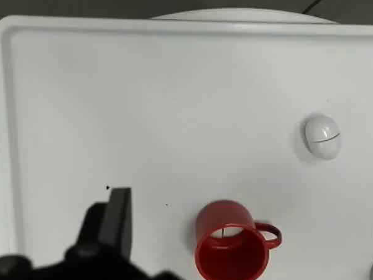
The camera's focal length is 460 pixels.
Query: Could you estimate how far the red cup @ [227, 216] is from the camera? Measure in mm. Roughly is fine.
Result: ~602 mm
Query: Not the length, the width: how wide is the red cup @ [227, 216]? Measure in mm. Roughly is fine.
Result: ~111 mm
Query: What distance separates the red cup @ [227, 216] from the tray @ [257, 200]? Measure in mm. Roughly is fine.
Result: ~56 mm
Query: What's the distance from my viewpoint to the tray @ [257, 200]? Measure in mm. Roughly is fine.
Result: ~629 mm
